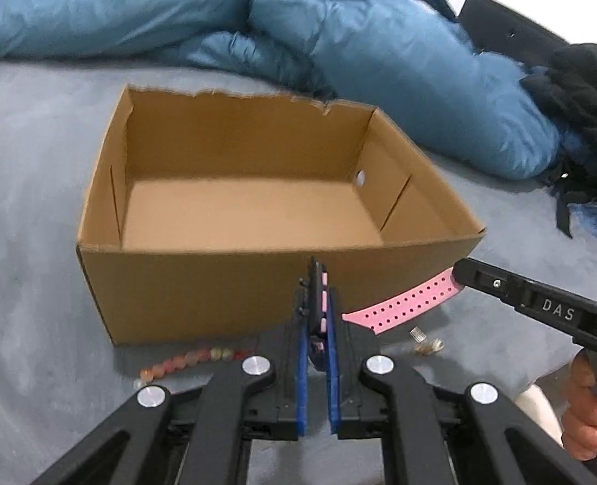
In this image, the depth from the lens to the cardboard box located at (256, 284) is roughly 20.4 cm.
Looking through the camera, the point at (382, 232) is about 38.7 cm away.
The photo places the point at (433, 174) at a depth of 30.2 cm.
